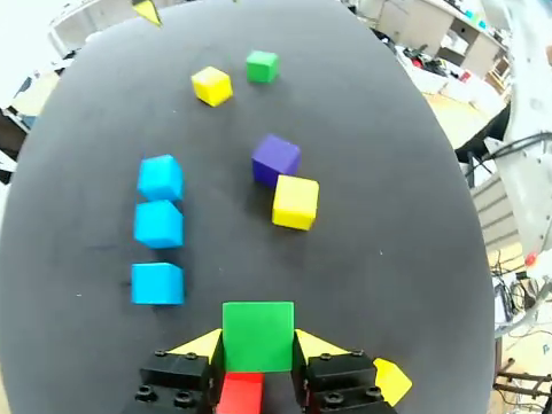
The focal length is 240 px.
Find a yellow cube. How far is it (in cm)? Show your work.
Position in the image: (296, 195)
Opposite edges: (275, 199), (317, 206)
Size in the image = sqrt((317 - 275)^2 + (206 - 199)^2) = 43 px
Real size: about 3.2 cm
Distance = focal length * real size / size in the image = 240 * 3.2 / 43 = 17.9 cm
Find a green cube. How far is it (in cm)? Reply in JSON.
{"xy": [258, 328], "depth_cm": 10.4}
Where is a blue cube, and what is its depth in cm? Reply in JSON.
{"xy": [156, 281], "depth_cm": 16.5}
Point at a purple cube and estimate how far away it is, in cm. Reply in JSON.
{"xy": [276, 156], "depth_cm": 18.7}
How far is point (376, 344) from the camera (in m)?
0.175
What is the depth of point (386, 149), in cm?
22.4
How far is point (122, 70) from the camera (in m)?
0.284
